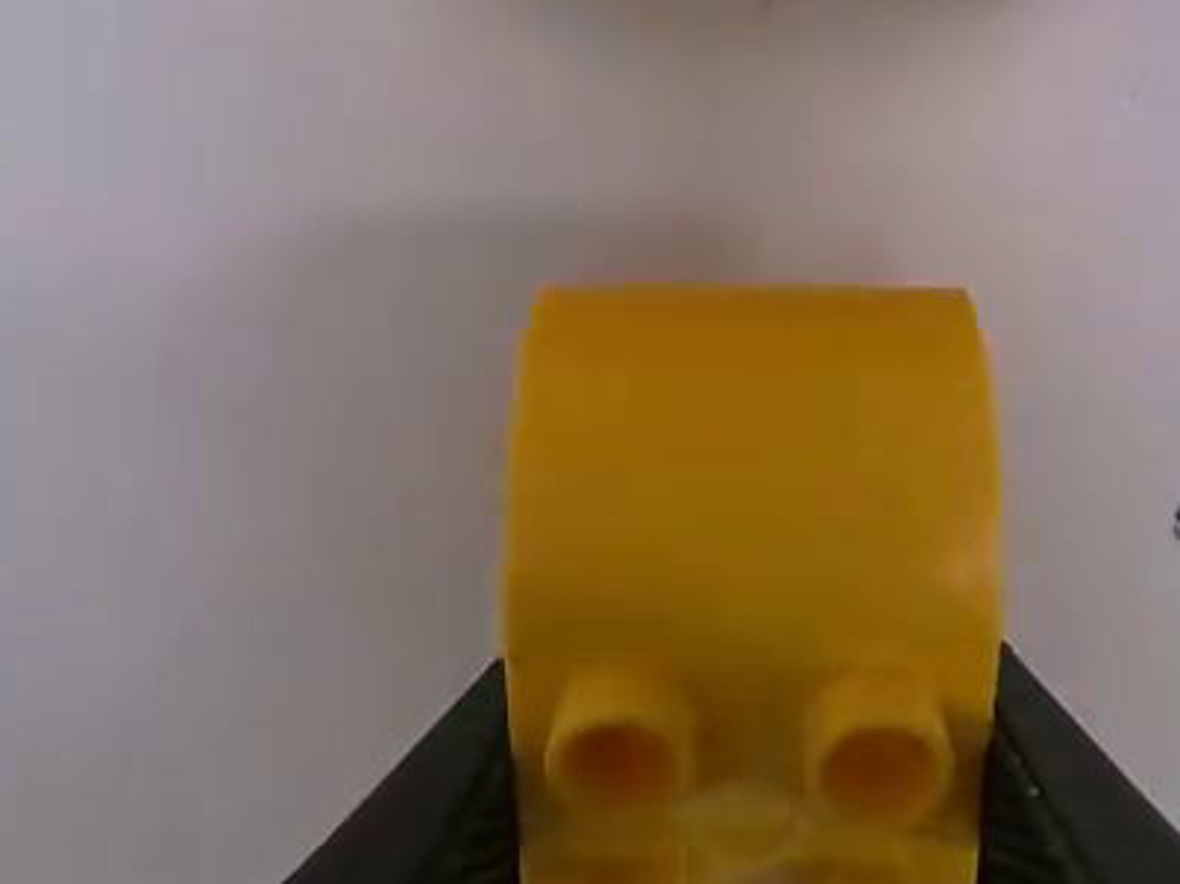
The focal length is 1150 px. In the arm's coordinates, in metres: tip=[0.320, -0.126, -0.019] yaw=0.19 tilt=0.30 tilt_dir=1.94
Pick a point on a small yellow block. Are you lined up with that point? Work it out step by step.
Small yellow block: pixel (749, 488)
Where the gripper would land: (750, 709)
Gap right in the picture ≈ 0.002 m
Gap up in the picture ≈ 0.024 m
Picture right, in the arm's axes = (cos(yaw), sin(yaw)) = (cos(0.19), sin(0.19)) = (0.982, 0.189)
Picture up, in the arm's axes = (-sin(yaw), cos(yaw)) = (-0.189, 0.982)
Move = gap right × picture right + gap up × picture up = 0.002 × (0.982, 0.189) + 0.024 × (-0.189, 0.982) = (-0.003, 0.024) m
Goal = tip + move = (0.320, -0.126) + (-0.003, 0.024) = (0.317, -0.102) m
Length of the move = √((-0.003)² + 0.024²) = 0.024 m
Lined up (within 0.02 m)? 0.024 ≥ 0.02, so no
